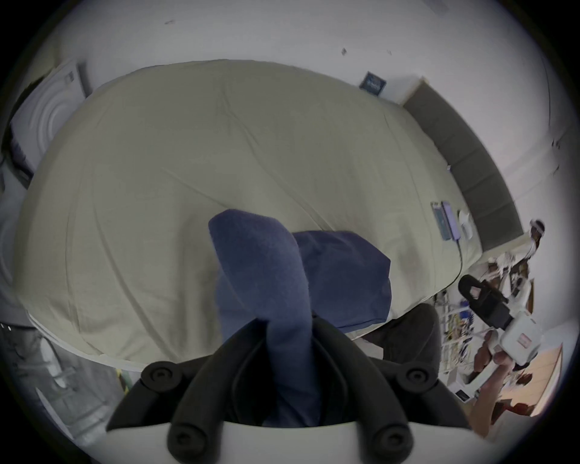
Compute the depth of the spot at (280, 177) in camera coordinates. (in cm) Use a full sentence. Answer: The distance from the camera to the spot at (280, 177) is 28.4 centimeters.
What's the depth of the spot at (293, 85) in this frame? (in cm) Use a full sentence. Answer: Seen from the camera, the spot at (293, 85) lies at a depth of 41.5 centimeters.
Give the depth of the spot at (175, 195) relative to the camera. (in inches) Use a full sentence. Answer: Seen from the camera, the spot at (175, 195) lies at a depth of 9.0 inches.
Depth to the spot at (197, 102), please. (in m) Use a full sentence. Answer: In this image, the depth of the spot at (197, 102) is roughly 0.299 meters.
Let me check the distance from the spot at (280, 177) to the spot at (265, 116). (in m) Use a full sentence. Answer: Measured point to point, the spot at (280, 177) and the spot at (265, 116) are 0.178 meters apart.
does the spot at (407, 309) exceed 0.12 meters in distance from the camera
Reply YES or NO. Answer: YES
